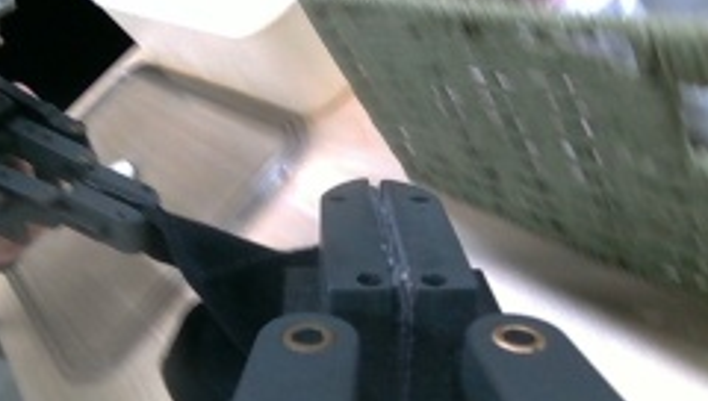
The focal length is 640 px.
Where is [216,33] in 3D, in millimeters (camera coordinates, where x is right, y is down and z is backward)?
(-81, -98, -371)

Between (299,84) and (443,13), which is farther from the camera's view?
(299,84)

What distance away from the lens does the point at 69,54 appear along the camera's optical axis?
1.346m

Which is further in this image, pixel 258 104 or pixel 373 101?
pixel 258 104

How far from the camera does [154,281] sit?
37.4 centimetres

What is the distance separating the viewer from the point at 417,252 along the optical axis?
0.088 m

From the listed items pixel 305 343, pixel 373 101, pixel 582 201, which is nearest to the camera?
pixel 305 343

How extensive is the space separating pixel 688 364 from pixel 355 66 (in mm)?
162

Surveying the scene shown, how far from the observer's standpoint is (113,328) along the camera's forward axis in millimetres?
365

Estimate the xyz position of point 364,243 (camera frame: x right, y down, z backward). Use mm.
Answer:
(1, 6, -92)

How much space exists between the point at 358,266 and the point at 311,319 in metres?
0.015

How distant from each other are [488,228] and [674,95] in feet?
0.439

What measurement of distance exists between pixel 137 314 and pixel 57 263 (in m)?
0.113

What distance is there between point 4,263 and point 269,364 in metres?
0.317

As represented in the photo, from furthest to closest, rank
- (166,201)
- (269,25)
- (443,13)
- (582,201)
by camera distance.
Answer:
(166,201) → (269,25) → (582,201) → (443,13)

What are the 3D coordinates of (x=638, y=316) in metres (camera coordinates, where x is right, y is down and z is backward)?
(0.099, 0.041, -0.230)

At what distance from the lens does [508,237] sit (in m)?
0.276

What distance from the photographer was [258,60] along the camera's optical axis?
371 millimetres

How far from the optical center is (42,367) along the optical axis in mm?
372

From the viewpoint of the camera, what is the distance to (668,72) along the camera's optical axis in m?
0.152

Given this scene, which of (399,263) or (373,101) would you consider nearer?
(399,263)

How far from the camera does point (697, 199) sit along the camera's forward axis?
181mm

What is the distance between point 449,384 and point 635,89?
11.2 cm
